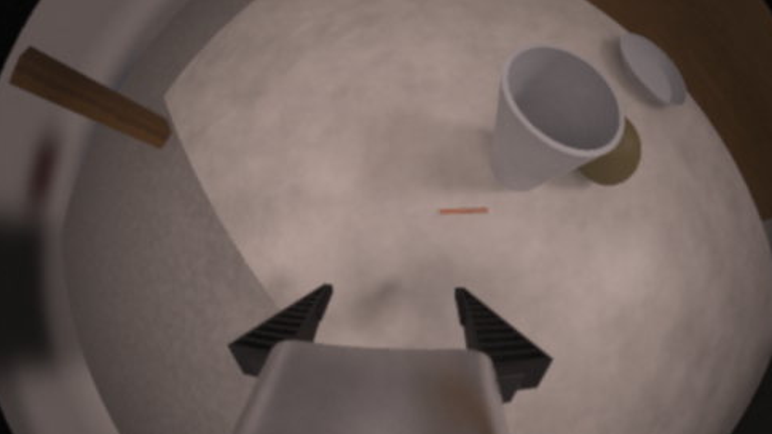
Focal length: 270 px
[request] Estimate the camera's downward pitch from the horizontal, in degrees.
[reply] 75
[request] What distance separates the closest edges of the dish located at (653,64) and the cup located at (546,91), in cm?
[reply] 15.7
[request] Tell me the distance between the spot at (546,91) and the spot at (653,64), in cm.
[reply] 25.3
